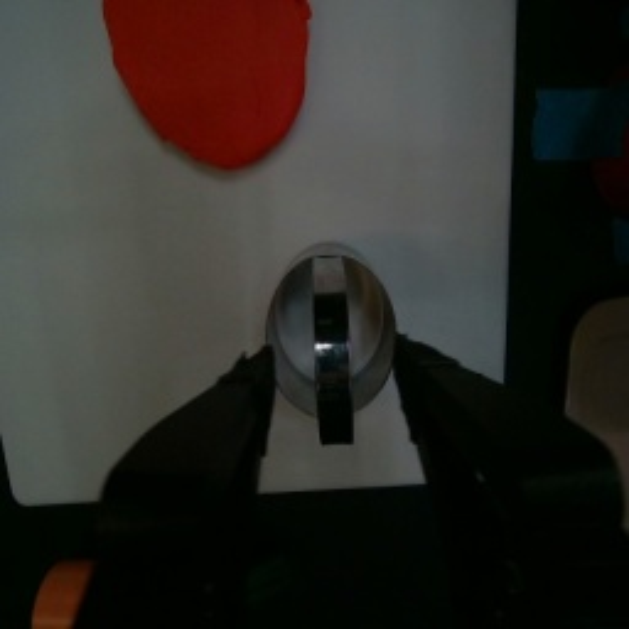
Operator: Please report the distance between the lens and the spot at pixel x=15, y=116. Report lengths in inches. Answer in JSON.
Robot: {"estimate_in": 7.2}
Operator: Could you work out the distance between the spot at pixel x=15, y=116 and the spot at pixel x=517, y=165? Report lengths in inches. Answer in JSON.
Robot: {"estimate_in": 9.6}
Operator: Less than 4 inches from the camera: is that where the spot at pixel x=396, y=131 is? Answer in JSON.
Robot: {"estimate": false}
